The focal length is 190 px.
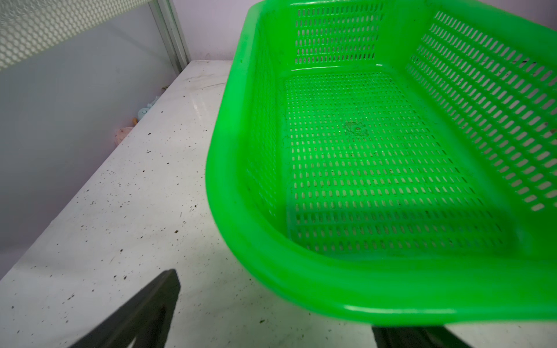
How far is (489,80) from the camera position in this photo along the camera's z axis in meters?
0.198

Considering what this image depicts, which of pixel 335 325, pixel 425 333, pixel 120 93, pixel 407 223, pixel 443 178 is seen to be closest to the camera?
pixel 425 333

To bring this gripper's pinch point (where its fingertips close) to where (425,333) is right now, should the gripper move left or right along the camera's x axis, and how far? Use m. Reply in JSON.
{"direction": "right", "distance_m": 0.049}

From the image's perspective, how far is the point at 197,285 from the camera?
0.520ft

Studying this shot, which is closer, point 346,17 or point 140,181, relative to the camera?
point 140,181

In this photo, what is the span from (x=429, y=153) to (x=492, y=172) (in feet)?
0.178

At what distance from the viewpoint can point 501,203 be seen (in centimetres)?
18.4

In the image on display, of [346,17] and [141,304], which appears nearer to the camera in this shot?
[141,304]

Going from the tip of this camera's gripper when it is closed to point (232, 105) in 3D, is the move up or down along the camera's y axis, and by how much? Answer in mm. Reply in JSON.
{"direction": "up", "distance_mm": 92}

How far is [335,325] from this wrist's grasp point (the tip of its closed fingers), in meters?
0.079

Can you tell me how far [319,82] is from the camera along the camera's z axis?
332 millimetres

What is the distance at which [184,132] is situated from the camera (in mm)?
288

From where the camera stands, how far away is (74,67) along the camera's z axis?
0.240 m

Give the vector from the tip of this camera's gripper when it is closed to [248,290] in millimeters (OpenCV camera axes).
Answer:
(-22, 38, 59)

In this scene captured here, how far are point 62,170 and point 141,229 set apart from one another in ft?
0.393

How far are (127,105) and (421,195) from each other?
413 millimetres

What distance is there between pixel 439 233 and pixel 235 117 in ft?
0.641

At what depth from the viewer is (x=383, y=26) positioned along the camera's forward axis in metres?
0.308

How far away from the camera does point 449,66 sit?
241 millimetres

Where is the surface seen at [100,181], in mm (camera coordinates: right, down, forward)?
(-215, 12, 239)

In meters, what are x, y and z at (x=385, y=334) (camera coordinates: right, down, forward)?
(0.048, 0.067, 0.085)

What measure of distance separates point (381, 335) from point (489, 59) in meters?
0.268

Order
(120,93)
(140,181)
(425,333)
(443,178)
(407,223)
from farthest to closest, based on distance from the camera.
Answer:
(120,93) → (140,181) → (443,178) → (407,223) → (425,333)

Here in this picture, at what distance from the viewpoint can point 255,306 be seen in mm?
147

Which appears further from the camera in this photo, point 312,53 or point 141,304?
point 312,53

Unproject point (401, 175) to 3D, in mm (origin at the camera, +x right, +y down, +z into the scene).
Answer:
(136, 4, 211)

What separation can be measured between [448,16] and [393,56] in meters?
0.091
